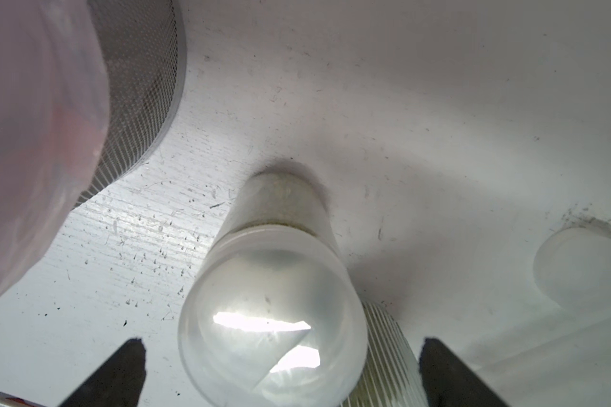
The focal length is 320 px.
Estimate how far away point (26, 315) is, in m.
0.253
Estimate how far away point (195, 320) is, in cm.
10.6
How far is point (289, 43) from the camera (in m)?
0.212
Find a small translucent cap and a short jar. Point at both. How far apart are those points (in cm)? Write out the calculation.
Small translucent cap: at (579, 266), depth ≈ 23.8 cm
Short jar: at (271, 335), depth ≈ 10.6 cm
Offset across the image ≈ 22.5 cm
Depth offset = 23.8 - 10.6 = 13.2 cm
Distance = √(offset across the image² + depth offset²) = √(22.5² + 13.2²) = 26.1 cm
